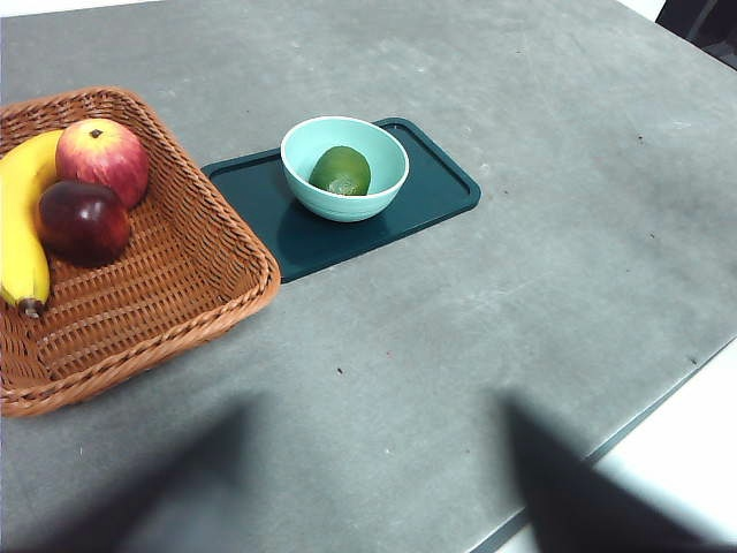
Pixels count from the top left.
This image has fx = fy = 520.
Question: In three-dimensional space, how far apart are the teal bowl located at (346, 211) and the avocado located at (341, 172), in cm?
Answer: 4 cm

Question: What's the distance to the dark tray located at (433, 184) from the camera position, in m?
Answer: 0.57 m

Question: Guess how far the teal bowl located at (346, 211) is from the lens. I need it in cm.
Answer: 48 cm

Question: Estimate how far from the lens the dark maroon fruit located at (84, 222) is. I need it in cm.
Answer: 38 cm

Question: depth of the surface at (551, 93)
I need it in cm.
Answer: 75 cm

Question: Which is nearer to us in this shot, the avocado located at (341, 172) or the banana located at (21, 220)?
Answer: the banana

